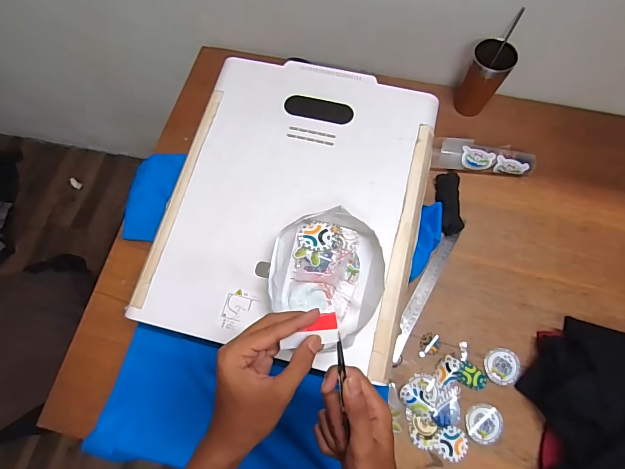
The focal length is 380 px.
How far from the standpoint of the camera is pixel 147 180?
79.7 centimetres

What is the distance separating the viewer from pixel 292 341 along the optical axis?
0.37 meters

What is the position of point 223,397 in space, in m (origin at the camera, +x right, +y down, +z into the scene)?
(-0.081, 0.147, 0.336)

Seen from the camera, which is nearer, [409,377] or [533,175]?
[409,377]

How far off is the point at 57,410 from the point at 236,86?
0.66 m

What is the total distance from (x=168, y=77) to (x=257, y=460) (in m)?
1.71

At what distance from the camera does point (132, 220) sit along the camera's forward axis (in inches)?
30.37

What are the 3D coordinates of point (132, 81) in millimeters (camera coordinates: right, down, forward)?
(-826, -705, 1736)

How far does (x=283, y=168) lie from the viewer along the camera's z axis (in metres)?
0.64

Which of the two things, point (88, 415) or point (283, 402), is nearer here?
point (283, 402)

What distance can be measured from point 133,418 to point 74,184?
1.46 meters

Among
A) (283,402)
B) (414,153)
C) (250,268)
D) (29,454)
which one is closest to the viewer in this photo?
(283,402)

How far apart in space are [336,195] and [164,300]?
0.31 m

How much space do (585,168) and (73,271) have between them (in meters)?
1.29

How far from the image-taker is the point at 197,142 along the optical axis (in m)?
0.65

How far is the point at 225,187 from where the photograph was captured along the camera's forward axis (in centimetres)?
62.1

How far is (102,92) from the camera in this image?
1.71 meters

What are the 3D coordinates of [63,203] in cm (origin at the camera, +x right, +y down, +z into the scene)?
(-113.4, -13.9, 170.1)

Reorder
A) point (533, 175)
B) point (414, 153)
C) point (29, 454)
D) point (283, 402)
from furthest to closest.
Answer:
point (29, 454) > point (533, 175) > point (414, 153) > point (283, 402)

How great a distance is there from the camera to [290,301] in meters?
0.54

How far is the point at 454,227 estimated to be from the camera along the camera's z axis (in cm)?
74.1

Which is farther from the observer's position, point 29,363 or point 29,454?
point 29,454

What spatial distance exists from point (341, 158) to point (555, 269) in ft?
1.58
